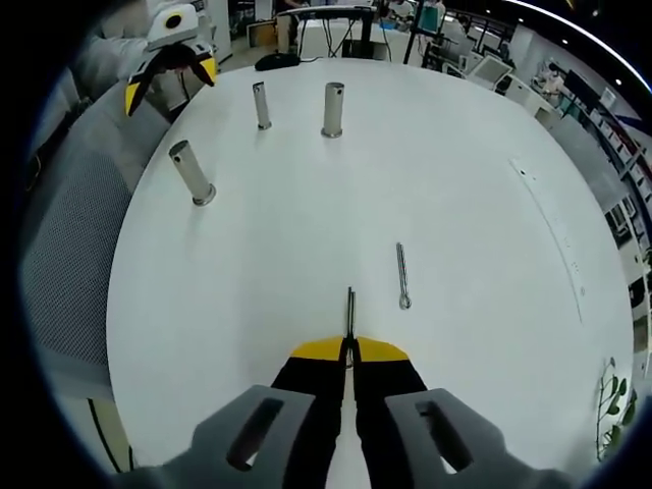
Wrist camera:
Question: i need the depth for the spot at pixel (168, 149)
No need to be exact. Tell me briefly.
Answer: Around 220 mm.

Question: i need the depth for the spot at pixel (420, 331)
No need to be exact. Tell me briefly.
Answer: Around 139 mm.

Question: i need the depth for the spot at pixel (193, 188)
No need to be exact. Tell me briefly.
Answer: Around 161 mm.

